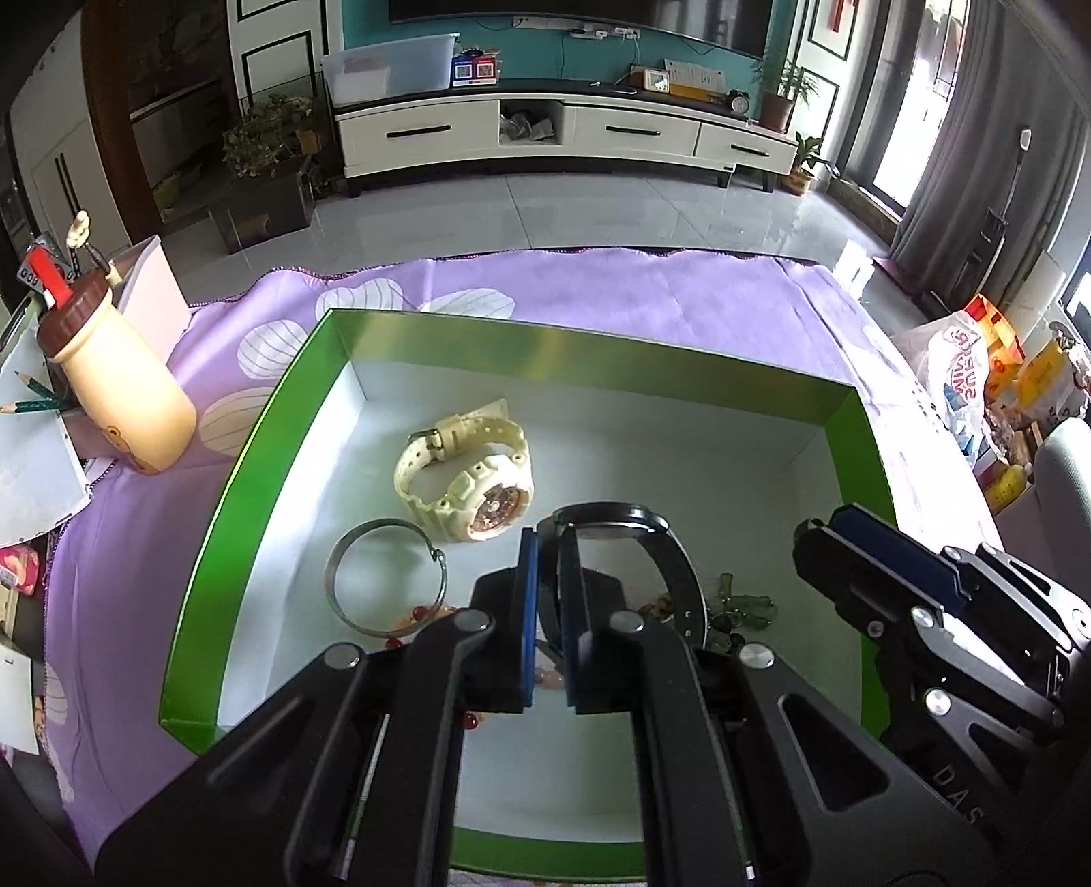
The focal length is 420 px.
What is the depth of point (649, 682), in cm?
6.2
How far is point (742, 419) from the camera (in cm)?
20.7
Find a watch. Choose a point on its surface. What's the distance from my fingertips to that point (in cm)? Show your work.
Where the fingertips would meet: pixel (545, 541), depth ~ 13.1 cm
Watch: pixel (490, 494), depth ~ 18.0 cm
Forward = object depth - fingertip depth = 18.0 - 13.1 = 4.9 cm
Right of the fingertips ~ -2.4 cm
Down from the fingertips ~ -0.8 cm
Straight-line distance = sqrt(forward**2 + right**2 + down**2) = sqrt(4.9**2 + (-2.4)**2 + (-0.8)**2) = 5.5 cm
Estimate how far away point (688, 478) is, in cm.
22.1
